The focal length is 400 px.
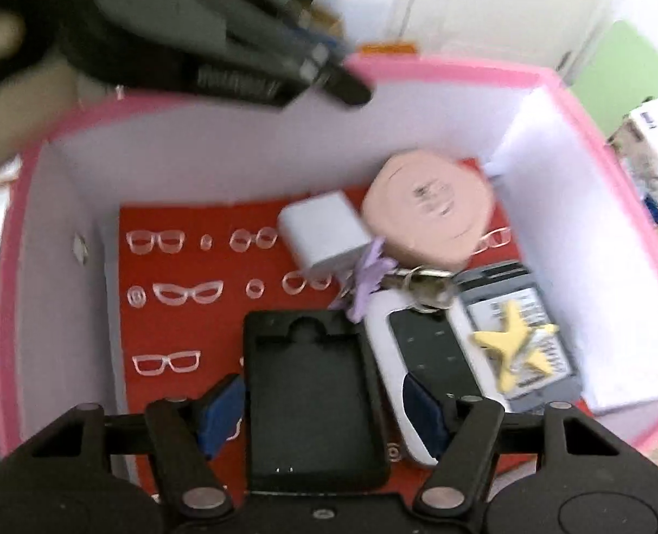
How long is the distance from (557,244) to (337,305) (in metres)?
0.150

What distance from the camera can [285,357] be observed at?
0.195m

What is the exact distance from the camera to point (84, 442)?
0.215 feet

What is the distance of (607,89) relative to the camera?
3.999ft

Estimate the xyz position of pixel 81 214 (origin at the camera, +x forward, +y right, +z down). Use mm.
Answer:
(191, -135, -31)

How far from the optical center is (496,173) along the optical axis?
0.924 ft

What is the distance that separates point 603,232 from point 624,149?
1.267 m

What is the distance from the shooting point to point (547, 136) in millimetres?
226

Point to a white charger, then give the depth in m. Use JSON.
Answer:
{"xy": [325, 232], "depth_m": 0.235}

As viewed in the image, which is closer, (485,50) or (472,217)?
(472,217)

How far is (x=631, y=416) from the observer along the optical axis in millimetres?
161

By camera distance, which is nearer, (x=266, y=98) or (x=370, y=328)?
(x=266, y=98)

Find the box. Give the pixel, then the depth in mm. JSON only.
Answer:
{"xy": [620, 143], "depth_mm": 1076}

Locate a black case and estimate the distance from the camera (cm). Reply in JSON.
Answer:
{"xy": [314, 403], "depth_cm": 18.3}

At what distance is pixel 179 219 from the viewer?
23.3cm

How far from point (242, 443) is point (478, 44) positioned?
63.38 inches

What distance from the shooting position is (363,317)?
0.702 feet

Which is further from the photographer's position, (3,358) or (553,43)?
(553,43)

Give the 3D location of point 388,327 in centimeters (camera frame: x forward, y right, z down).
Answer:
(21.6, 3.2, 3.3)

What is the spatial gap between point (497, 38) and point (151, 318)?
1617 millimetres
